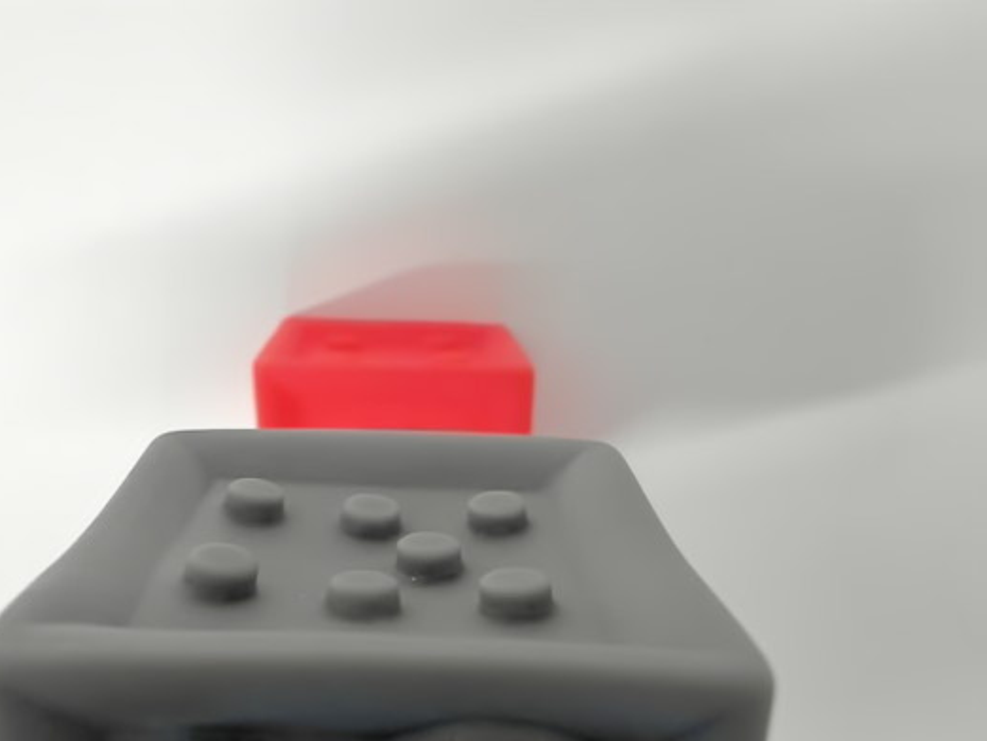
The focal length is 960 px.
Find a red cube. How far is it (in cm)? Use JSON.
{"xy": [329, 373], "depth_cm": 18.1}
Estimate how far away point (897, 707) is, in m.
0.258
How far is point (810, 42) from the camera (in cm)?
21.0
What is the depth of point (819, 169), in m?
0.218
